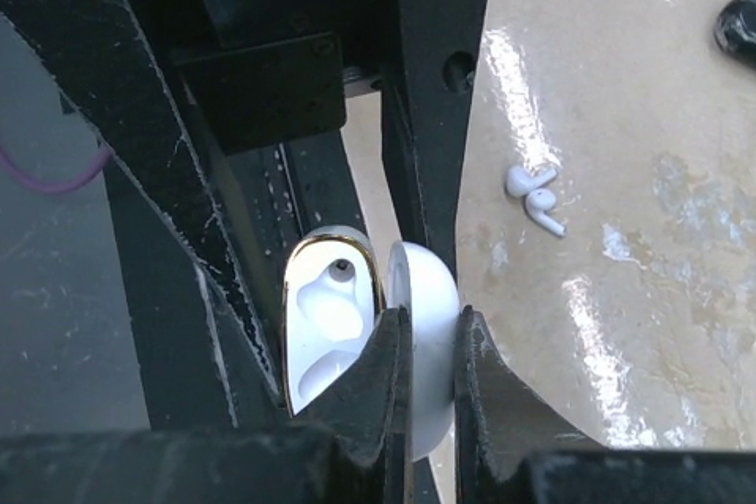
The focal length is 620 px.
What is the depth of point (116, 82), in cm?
11.7
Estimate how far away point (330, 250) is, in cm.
14.6
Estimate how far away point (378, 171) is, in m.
0.38
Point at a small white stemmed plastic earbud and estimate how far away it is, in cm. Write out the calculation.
Position in the image: (540, 201)
Opposite edges: (537, 190), (549, 231)
Size in the image = √((549 − 537)² + (231 − 190)²) = 43 px
Physical size ≈ 2.5 cm
Depth = focal length × physical size / size in the image = 620 × 2.5 / 43 = 36.0 cm
